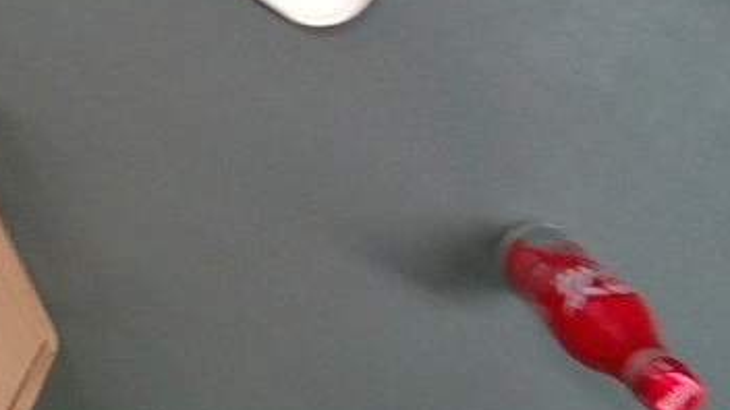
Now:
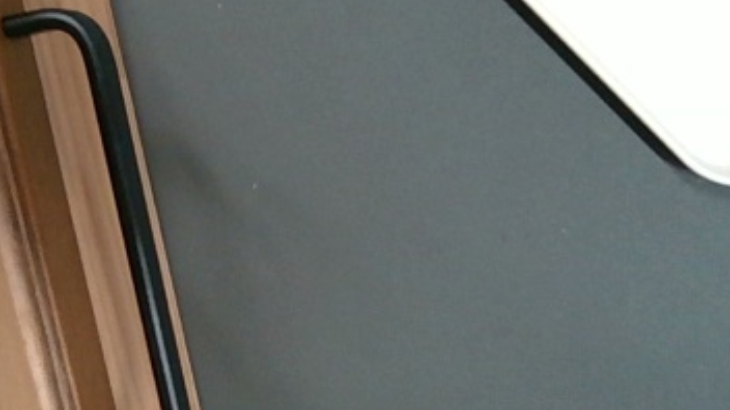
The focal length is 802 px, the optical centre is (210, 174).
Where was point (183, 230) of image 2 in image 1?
out of view
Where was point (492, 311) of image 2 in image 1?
[203, 147]
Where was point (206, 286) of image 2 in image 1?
[6, 177]
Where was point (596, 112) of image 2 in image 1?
out of view
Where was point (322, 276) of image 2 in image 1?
[84, 150]
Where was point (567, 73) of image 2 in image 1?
out of view
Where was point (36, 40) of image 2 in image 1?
out of view
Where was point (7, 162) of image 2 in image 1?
out of view
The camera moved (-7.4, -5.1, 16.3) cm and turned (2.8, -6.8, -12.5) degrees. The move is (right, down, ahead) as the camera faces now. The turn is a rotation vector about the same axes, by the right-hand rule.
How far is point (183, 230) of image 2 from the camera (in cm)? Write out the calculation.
In image 1: out of view, so can't triangulate
Estimated depth ≈ 40.3 cm
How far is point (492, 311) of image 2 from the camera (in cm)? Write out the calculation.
In image 1: (203, 147)
Lens distortion: small
Corrected for the turn = (203, 147) rotated by (-2.8, 6.8, 12.5) degrees = (300, 195)
Disparity in x = 300 − 492 = -192 px
Pixels from centre = 300 − 210 = 90 px
Depth = (focal length × move right − pixels from centre × move ahead) ÷ disparity = (802 × (-7.4) − 90 × 16.3) ÷ (-192) = (-5934.8 − 1467) ÷ (-192) = -7401.8 ÷ (-192) = 38.6 cm
